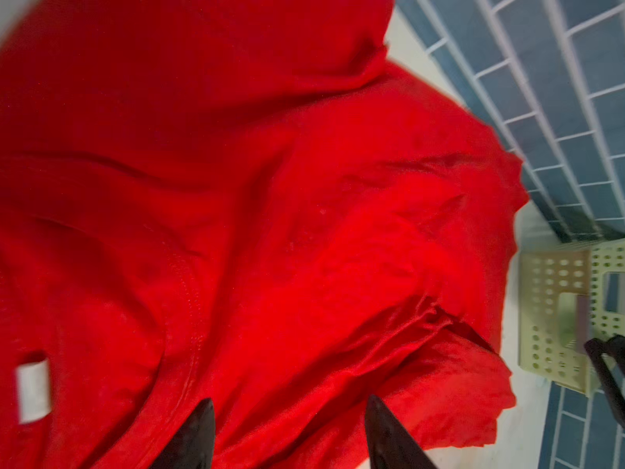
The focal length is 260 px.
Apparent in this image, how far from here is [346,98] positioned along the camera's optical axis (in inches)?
9.19

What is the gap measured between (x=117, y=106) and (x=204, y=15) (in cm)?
8.0

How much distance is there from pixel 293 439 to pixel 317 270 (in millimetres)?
130

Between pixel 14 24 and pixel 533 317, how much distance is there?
63.8 centimetres

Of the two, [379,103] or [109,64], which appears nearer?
[109,64]

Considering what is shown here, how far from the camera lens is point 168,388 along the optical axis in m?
0.152

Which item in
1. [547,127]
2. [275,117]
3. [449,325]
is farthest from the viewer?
[547,127]

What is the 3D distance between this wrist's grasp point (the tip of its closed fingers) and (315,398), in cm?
14.4

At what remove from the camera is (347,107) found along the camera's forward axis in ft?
0.770

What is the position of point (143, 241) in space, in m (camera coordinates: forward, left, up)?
(0.146, 0.099, -0.004)

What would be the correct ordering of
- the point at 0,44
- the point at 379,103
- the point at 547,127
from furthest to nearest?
the point at 547,127 > the point at 379,103 > the point at 0,44

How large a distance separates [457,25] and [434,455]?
18.51 inches

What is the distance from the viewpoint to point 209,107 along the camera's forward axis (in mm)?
169

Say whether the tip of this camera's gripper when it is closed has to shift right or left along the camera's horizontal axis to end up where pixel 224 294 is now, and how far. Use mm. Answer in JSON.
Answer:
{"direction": "left", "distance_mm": 53}

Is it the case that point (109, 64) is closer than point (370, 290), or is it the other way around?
point (109, 64)

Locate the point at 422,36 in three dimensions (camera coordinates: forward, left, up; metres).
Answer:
(0.309, -0.121, 0.206)

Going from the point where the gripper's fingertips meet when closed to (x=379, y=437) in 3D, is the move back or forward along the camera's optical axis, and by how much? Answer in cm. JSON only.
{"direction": "back", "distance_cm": 1.8}

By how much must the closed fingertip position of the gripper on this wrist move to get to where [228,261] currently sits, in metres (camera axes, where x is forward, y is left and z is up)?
(0.082, 0.051, 0.036)

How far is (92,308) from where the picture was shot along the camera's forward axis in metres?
0.132

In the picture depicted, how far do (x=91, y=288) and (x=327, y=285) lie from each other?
16.2 cm

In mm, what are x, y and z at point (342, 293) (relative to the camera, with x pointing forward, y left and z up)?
(238, -26, -50)

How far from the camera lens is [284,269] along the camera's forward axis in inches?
7.85

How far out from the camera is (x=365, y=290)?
25.5 cm

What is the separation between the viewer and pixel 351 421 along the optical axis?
229 millimetres

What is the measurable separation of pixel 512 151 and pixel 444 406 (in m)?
0.378

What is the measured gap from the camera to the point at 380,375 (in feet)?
0.871

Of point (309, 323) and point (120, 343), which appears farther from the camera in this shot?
point (309, 323)
